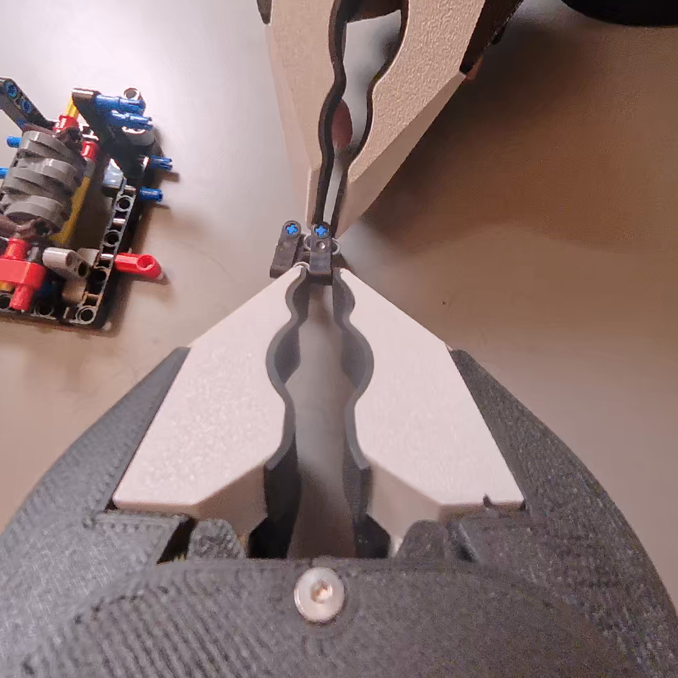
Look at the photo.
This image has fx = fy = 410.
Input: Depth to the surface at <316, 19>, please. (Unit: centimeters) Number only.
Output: 11.4
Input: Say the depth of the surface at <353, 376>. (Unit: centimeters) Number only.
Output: 11.1
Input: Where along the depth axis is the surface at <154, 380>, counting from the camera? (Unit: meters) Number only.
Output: 0.086
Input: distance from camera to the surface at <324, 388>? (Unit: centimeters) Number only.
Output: 16.2
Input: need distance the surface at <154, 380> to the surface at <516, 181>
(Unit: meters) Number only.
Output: 0.173
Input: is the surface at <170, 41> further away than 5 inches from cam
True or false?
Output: true
